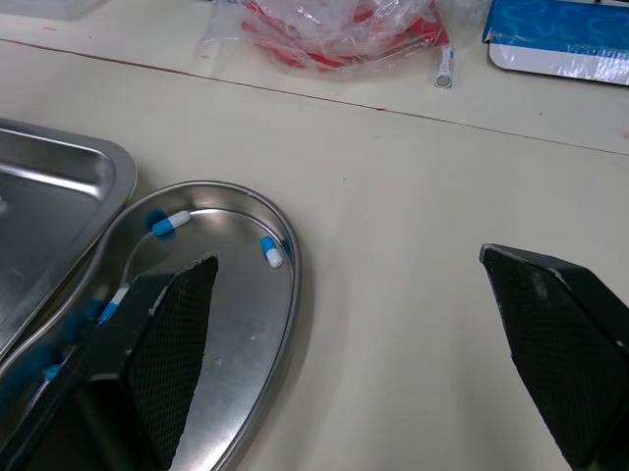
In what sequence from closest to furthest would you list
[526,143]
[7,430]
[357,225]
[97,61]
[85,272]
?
[7,430], [85,272], [357,225], [526,143], [97,61]

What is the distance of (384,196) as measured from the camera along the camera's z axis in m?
0.250

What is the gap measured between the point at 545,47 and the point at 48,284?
0.399 m

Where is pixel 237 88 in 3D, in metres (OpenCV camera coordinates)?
(-0.068, -0.127, 0.329)

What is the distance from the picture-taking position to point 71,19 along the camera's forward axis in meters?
0.402

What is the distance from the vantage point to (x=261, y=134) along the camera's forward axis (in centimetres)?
29.0

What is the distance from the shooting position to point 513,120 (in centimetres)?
30.2

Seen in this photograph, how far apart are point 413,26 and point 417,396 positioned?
0.295m

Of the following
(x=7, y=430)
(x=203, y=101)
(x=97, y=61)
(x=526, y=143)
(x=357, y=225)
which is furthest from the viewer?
(x=97, y=61)

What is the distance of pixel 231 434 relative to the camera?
0.536 feet

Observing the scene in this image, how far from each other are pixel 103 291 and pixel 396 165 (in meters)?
0.198

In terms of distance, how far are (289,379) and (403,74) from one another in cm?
28.2

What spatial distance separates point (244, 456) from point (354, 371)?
6.0 cm

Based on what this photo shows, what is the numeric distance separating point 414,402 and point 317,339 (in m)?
0.053

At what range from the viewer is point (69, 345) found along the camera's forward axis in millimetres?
183

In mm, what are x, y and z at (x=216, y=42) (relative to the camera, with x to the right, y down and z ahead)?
(-100, -193, 380)

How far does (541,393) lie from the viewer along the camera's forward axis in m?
0.078

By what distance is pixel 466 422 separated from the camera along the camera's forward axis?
0.164m

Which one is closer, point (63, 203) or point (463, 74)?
point (63, 203)

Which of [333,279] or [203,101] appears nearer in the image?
[333,279]

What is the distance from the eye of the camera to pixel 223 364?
18.2 cm

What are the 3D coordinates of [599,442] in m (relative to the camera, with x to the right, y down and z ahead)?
(0.046, 0.034, 0.062)

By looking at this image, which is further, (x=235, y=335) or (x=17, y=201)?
(x=17, y=201)
